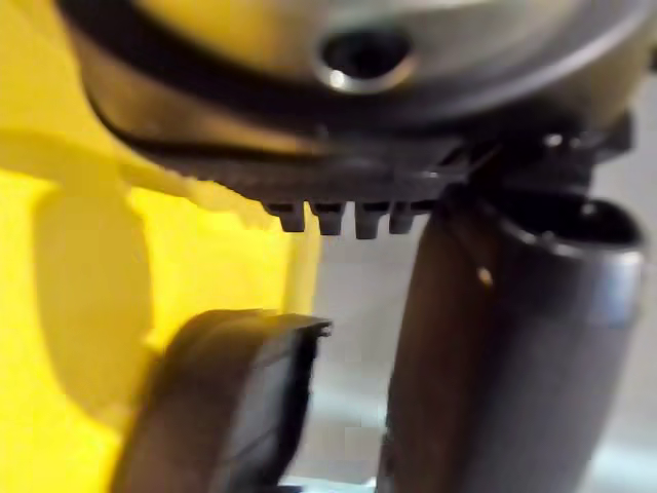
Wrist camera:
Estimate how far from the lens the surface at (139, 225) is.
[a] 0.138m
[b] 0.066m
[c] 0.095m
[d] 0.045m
c
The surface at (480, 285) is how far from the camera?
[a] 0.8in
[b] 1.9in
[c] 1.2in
b
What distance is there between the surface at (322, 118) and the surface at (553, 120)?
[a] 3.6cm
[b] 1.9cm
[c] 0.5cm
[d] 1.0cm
a
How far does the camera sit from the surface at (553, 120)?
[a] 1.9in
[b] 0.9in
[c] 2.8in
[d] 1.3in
a
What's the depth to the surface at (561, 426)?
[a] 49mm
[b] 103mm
a
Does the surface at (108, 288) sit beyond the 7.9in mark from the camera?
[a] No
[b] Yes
a
